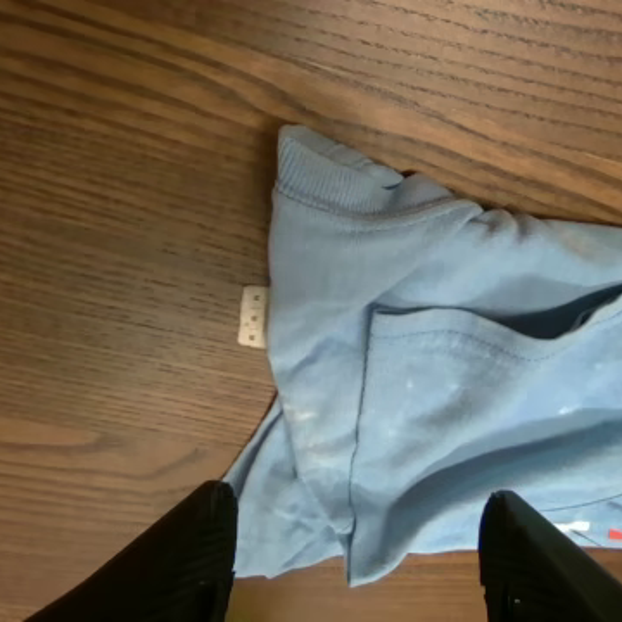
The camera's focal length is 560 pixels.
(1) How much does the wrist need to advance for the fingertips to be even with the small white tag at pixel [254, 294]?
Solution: 0.122 meters
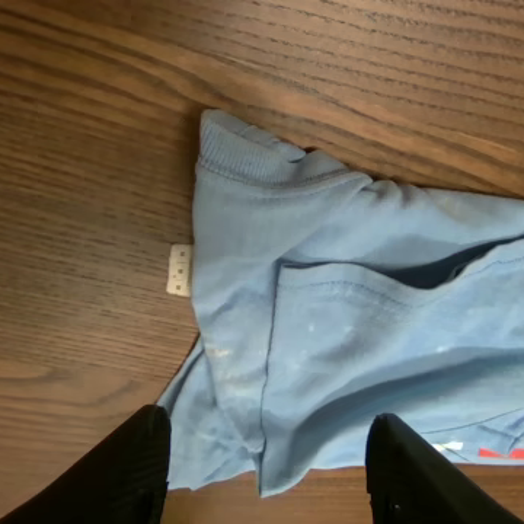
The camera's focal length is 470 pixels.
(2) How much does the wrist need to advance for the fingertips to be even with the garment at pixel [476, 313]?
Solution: 0.124 meters
